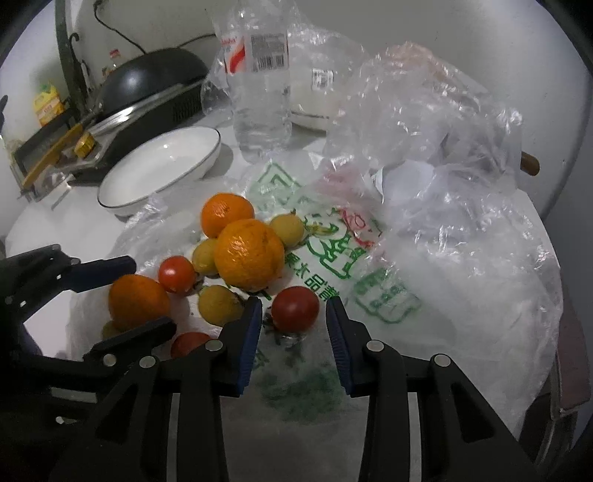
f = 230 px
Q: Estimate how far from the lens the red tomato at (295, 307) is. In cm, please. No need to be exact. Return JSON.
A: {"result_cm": 11}
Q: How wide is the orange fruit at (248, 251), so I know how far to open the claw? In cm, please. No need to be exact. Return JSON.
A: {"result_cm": 4}
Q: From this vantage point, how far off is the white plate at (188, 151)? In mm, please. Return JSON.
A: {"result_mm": 273}
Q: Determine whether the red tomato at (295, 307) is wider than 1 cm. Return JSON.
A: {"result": true}
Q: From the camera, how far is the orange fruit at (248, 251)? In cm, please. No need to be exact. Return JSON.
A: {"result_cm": 13}
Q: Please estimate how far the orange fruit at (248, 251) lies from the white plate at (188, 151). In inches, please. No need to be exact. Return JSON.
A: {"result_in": 9}
